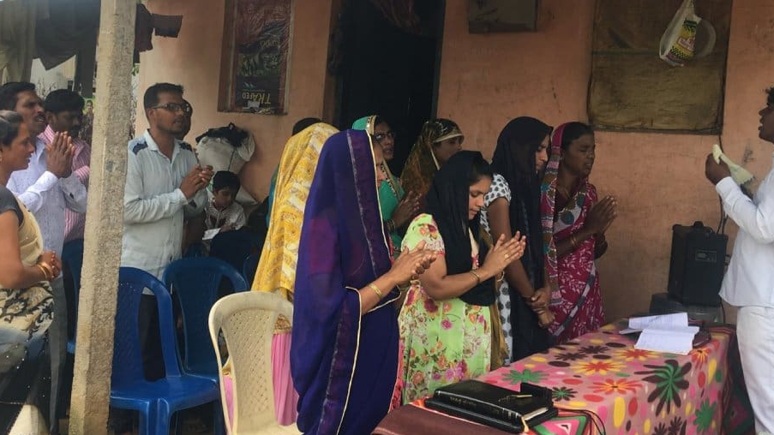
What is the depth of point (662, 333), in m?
3.719
